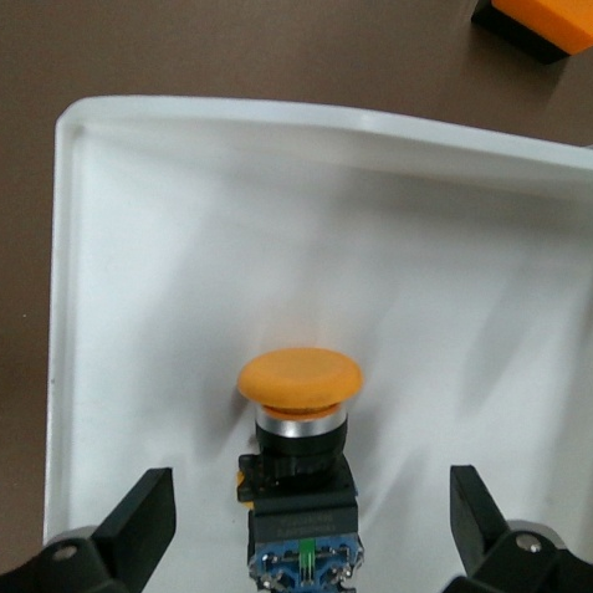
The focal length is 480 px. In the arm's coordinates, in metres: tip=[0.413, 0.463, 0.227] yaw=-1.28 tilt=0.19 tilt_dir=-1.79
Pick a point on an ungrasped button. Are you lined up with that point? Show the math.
Ungrasped button: at (300, 423)
Going straight down, the gripper lands at: (312, 475)
Error right in the picture ~ -0.004 m
Error up in the picture ~ 0.027 m
Picture right, in the arm's axes = (cos(yaw), sin(yaw)) = (cos(-1.28), sin(-1.28)) = (0.287, -0.958)
Picture up, in the arm's axes = (-sin(yaw), cos(yaw)) = (0.958, 0.287)
Move = error right * picture right + error up * picture up = -0.004 * (0.287, -0.958) + 0.027 * (0.958, 0.287) = (0.025, 0.012) m
New position = tip + move = (0.413, 0.463) + (0.025, 0.012) = (0.438, 0.475) m
Length of the move = sqrt(0.025**2 + 0.012**2) = 0.028 m
Lined up (within 0.02 m)? 0.028 >= 0.02, so no
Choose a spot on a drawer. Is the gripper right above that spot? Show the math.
Drawer: at (131, 249)
Going straight down, the gripper lands at: (312, 475)
Error right in the picture ~ -0.053 m
Error up in the picture ~ 0.077 m
Picture right, in the arm's axes = (cos(yaw), sin(yaw)) = (cos(-1.28), sin(-1.28)) = (0.287, -0.958)
Picture up, in the arm's axes = (-sin(yaw), cos(yaw)) = (0.958, 0.287)
Move = error right * picture right + error up * picture up = -0.053 * (0.287, -0.958) + 0.077 * (0.958, 0.287) = (0.059, 0.073) m
New position = tip + move = (0.413, 0.463) + (0.059, 0.073) = (0.472, 0.536) m
Length of the move = sqrt(0.059**2 + 0.073**2) = 0.094 m
Lined up (within 0.02 m)? 0.094 >= 0.02, so no
